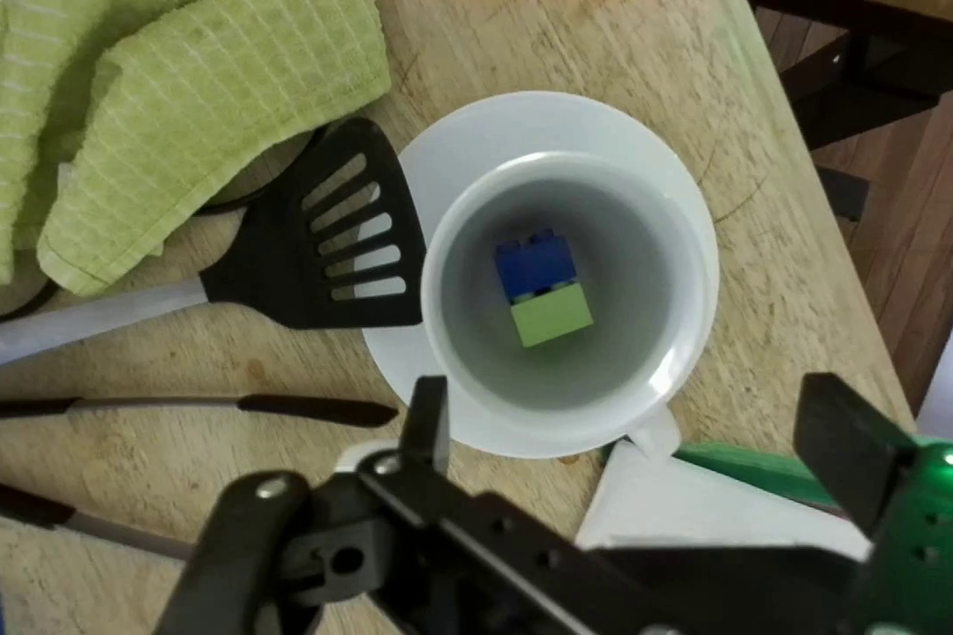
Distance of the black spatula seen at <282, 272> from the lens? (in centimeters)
I'd say 30.0 centimetres.
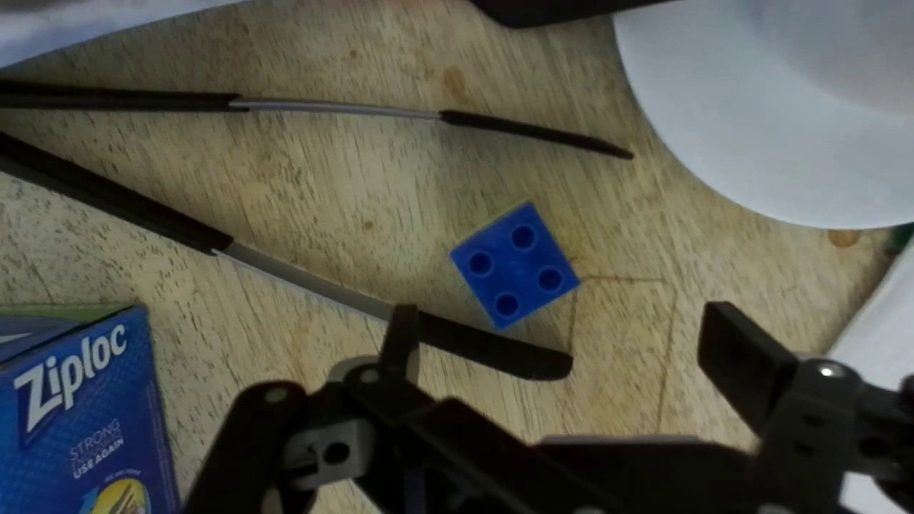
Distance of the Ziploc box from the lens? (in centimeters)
I'd say 18.7 centimetres.
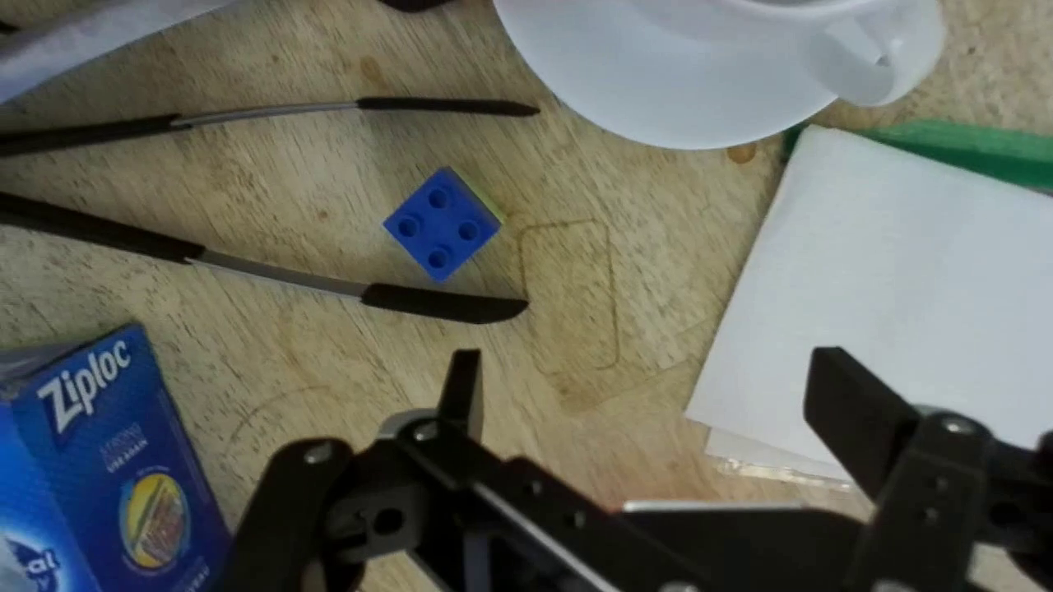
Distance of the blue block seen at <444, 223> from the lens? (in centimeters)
I'd say 22.7 centimetres.
